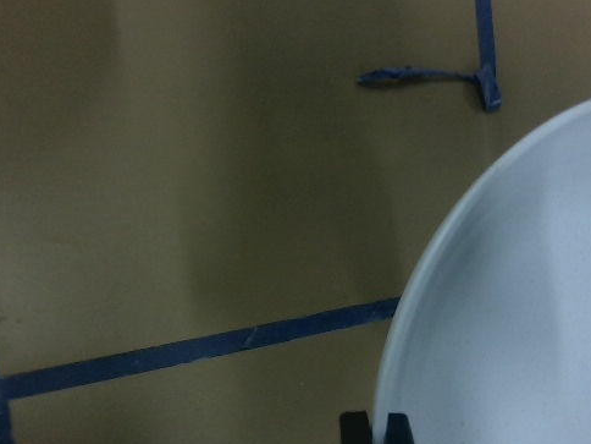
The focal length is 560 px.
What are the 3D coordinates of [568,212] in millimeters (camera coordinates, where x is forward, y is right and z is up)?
(185, 92, 3)

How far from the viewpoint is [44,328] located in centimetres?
21.6

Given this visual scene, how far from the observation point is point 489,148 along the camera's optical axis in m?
0.268

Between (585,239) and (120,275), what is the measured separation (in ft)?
0.565

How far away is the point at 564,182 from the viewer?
18.1 cm

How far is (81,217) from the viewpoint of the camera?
0.219 meters

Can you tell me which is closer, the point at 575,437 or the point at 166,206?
the point at 575,437

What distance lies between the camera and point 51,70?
215 mm

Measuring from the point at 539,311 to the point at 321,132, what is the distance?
11.5cm

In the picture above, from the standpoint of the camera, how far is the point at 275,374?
0.241 meters

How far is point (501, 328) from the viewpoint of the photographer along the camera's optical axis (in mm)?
182

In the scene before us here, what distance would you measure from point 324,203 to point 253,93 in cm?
5.5

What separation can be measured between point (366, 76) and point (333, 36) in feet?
0.073

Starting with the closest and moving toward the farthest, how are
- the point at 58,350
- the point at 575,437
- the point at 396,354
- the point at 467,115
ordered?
the point at 396,354
the point at 575,437
the point at 58,350
the point at 467,115

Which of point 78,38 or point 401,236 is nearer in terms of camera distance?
point 78,38

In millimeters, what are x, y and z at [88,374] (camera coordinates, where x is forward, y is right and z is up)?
(221, -79, -59)

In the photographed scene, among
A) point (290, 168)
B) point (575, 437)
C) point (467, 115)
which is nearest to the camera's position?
point (575, 437)

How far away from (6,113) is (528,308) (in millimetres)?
196

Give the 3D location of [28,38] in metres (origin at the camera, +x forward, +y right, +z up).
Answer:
(0.213, -0.096, 0.066)

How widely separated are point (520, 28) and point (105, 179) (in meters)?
0.205

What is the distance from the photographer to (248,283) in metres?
0.237

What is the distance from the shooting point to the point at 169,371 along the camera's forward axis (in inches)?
9.01
